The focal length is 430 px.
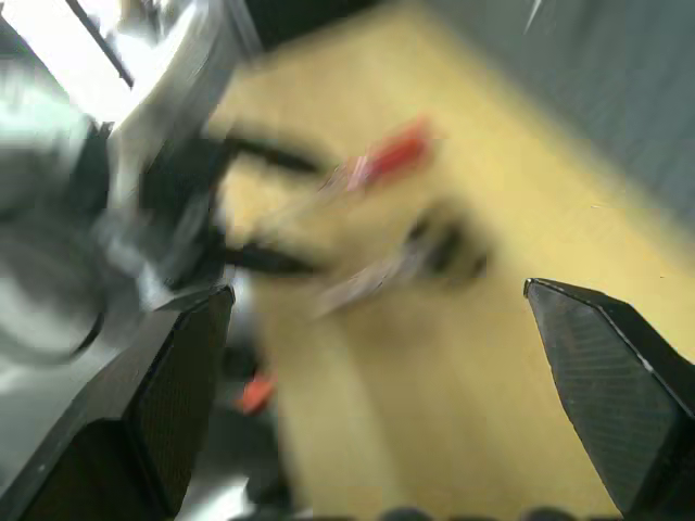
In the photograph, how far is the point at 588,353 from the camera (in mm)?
79

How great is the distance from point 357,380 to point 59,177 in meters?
0.206

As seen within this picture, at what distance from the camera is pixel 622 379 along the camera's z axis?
0.227ft

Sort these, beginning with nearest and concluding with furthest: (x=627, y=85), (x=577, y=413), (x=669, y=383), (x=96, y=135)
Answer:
(x=669, y=383)
(x=577, y=413)
(x=96, y=135)
(x=627, y=85)

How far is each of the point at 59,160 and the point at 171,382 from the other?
19.8 cm

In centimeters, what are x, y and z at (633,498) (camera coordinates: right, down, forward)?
(4.6, 3.8, 6.7)

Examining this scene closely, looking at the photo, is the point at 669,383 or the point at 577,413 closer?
the point at 669,383

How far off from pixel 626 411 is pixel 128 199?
22.6cm

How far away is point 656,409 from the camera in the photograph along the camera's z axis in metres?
0.062

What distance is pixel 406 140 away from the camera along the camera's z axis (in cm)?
36.5

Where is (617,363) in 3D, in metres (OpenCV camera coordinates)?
(0.046, 0.017, 0.071)

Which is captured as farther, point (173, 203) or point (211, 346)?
point (173, 203)

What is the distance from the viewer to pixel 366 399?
0.889ft

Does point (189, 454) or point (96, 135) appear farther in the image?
point (96, 135)

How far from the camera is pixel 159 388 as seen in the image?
0.066m

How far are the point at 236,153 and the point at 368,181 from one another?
0.146 metres

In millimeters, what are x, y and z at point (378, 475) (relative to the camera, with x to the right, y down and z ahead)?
(21, 124, 244)

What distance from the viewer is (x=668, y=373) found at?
0.063 metres

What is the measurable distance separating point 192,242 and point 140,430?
7.32 inches

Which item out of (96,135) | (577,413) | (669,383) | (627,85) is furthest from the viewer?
(627,85)

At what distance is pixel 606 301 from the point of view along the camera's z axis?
8.0 cm

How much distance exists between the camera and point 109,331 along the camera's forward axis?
289mm

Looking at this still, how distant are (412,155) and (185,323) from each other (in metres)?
0.321
